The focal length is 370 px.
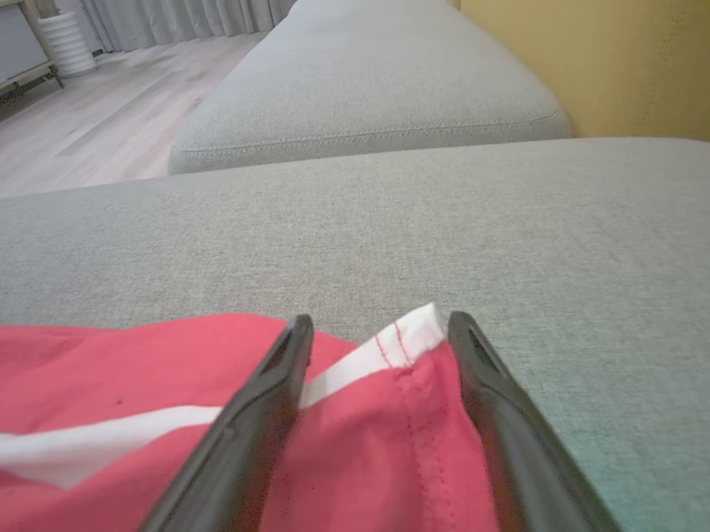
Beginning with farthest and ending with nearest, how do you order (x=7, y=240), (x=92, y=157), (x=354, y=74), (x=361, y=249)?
(x=92, y=157) > (x=354, y=74) > (x=7, y=240) > (x=361, y=249)

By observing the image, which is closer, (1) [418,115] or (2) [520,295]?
(2) [520,295]

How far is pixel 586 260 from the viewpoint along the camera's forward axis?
0.608 feet

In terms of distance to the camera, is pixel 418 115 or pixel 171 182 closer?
pixel 171 182

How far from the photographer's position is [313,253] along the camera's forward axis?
20.8 centimetres

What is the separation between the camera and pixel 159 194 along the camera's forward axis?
0.295 m

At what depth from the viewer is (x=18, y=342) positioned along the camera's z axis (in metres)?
0.159

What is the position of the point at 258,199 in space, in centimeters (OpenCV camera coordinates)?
(-6.9, -4.8, 27.1)

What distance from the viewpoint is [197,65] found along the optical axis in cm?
241.8

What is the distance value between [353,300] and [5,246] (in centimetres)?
26.2

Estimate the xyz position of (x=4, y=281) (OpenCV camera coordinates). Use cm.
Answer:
(-21.3, 1.0, 22.6)

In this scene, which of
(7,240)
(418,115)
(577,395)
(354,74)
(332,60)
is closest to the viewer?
(577,395)

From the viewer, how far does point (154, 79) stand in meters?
2.270

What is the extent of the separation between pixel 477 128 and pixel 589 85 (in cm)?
16.1

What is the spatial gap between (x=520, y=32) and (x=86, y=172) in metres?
1.429

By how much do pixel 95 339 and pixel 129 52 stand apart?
3782mm

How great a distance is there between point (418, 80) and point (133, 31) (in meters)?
3.590

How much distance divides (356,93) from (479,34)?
0.397 meters

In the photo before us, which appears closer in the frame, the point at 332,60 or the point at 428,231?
the point at 428,231

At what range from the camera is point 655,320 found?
0.153 metres

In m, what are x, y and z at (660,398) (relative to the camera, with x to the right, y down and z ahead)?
(0.116, 0.050, 0.126)

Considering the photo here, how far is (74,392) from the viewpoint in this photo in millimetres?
134

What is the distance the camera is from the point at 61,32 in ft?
8.220
